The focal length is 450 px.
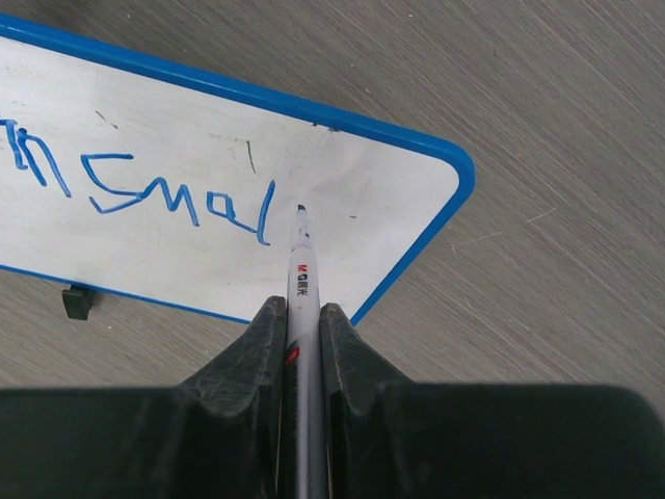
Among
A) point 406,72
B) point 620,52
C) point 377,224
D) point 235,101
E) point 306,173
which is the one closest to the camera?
point 235,101

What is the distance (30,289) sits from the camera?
0.325 metres

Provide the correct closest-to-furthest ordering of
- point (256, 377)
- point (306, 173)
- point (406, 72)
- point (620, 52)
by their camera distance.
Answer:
point (256, 377), point (306, 173), point (406, 72), point (620, 52)

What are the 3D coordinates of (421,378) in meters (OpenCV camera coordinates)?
(0.076, 0.111, 0.388)

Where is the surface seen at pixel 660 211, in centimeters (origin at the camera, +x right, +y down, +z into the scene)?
(28.5, -3.3, 40.0)

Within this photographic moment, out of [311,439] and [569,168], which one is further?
[569,168]

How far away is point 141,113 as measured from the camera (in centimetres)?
16.6

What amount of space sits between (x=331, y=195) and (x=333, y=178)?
0.011 meters

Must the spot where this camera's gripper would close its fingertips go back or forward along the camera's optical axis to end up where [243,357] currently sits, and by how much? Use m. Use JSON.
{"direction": "back", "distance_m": 0.056}

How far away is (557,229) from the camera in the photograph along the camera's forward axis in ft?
1.268

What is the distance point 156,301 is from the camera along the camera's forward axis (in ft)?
1.053

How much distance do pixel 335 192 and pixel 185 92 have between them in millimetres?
71

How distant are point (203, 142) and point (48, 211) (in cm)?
11.8

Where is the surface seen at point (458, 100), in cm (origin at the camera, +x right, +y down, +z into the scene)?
(9.9, -11.7, 35.7)

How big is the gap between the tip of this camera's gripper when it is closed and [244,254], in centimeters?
10.6

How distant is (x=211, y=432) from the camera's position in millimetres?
46

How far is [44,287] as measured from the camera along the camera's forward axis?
327 mm

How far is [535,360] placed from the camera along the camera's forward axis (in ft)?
1.321

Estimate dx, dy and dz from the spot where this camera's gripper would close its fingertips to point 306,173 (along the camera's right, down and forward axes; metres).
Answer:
(-0.002, -0.051, 0.035)

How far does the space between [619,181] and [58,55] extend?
41.4cm

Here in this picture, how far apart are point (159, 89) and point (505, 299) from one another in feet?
1.077

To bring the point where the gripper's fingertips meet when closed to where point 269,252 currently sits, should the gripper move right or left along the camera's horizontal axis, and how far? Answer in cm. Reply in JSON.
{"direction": "left", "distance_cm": 2.5}

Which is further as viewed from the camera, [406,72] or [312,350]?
[406,72]

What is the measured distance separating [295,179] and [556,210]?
28.2 cm

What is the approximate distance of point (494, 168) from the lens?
370 millimetres

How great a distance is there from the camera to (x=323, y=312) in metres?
0.128

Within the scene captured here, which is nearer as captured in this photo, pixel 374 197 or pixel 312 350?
pixel 312 350
